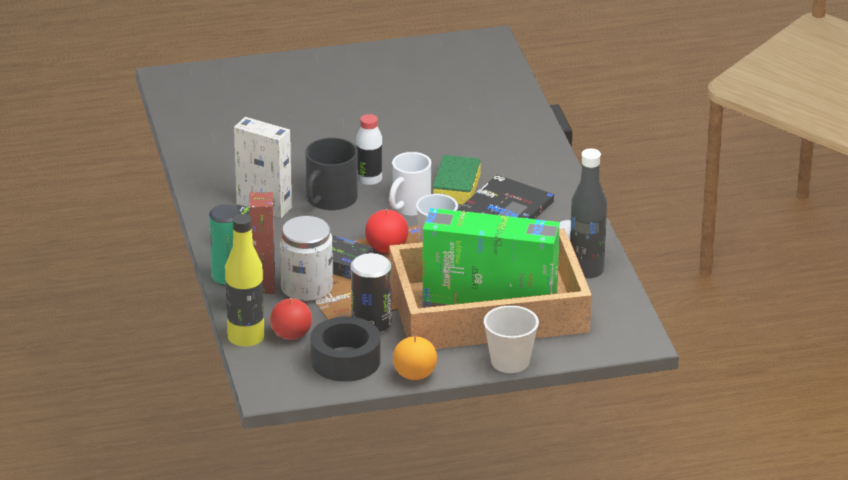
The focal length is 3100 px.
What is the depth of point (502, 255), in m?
5.066
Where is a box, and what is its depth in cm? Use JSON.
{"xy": [264, 236], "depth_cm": 514.0}
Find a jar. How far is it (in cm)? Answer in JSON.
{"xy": [306, 258], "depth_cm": 512.9}
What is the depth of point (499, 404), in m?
6.207
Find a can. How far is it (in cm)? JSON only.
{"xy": [371, 290], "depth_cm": 505.2}
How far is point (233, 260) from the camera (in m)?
5.004
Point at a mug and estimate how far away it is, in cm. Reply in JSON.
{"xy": [410, 182], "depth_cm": 536.7}
